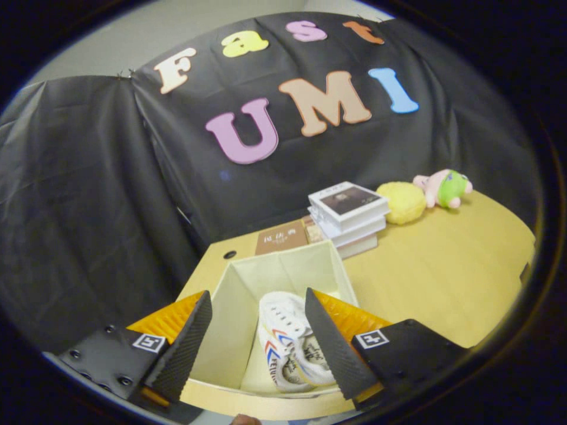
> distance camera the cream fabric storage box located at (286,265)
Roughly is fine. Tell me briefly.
Depth: 32 cm.
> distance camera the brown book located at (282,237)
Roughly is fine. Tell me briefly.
Depth: 62 cm.
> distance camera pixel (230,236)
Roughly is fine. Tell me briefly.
Depth: 102 cm.
